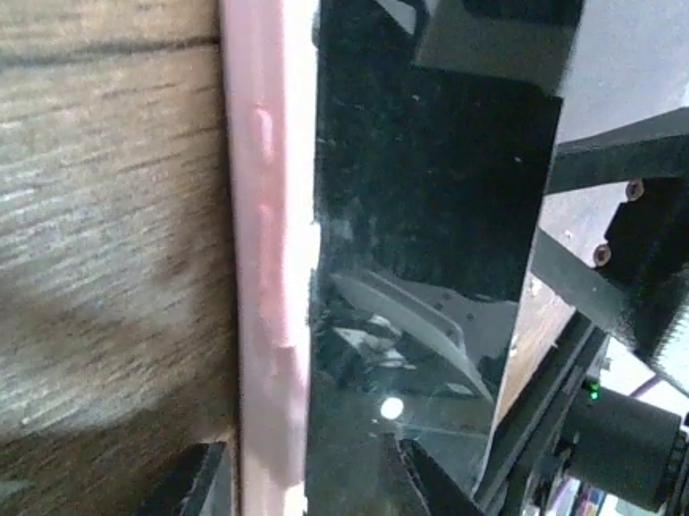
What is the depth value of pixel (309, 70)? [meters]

0.071 m

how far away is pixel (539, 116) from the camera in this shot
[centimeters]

10.4 cm

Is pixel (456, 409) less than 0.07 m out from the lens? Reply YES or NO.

NO

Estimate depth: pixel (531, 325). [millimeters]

277 mm

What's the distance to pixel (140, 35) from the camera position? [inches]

2.5 in

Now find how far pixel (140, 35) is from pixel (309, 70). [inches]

0.8 in

